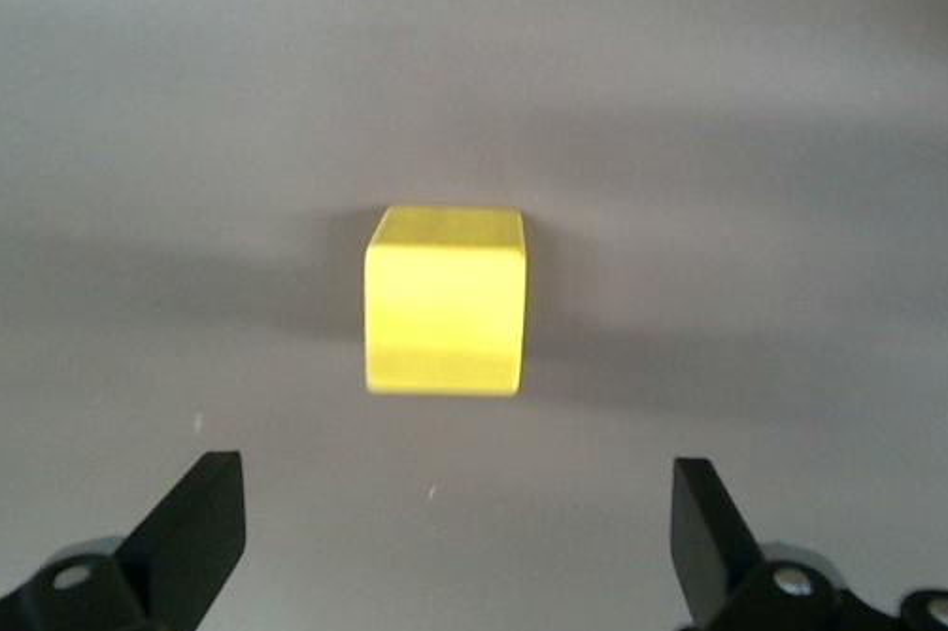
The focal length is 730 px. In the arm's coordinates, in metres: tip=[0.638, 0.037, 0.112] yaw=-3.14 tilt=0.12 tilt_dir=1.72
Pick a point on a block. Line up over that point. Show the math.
Block: pixel (446, 301)
Spot straight below the gripper: (472, 345)
Error right in the image ~ -0.007 m
Error up in the image ~ 0.015 m
Image right, in the arm's axes = (cos(yaw), sin(yaw)) = (cos(-3.14), sin(-3.14)) = (-1.000, -0.002)
Image up, in the arm's axes = (-sin(yaw), cos(yaw)) = (0.002, -1.000)
Move = error right * image right + error up * image up = -0.007 * (-1.000, -0.002) + 0.015 * (0.002, -1.000) = (0.007, -0.015) m
Target = tip + move = (0.638, 0.037) + (0.007, -0.015) = (0.645, 0.022) m
Distance to move = sqrt(0.007**2 + (-0.015)**2) = 0.017 m
Lined up before moving (within 0.02 m)? 0.017 < 0.02, so yes
